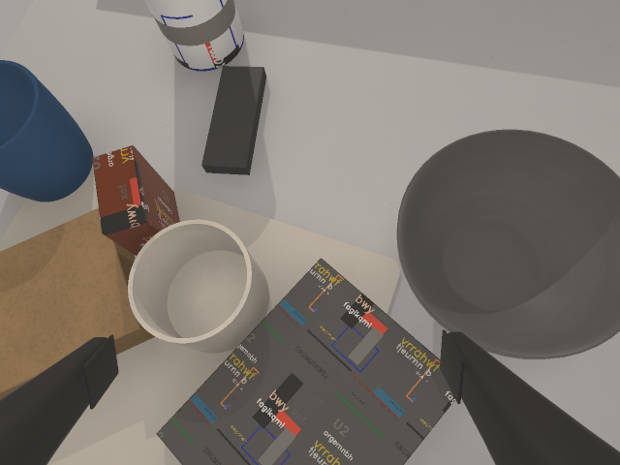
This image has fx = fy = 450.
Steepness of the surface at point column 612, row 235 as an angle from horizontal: 69 deg
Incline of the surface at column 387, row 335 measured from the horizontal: 0 deg
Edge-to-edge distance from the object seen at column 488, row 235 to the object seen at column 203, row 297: 8.7 cm
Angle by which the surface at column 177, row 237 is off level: 90 deg
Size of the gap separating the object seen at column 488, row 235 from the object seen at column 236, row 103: 13.1 cm
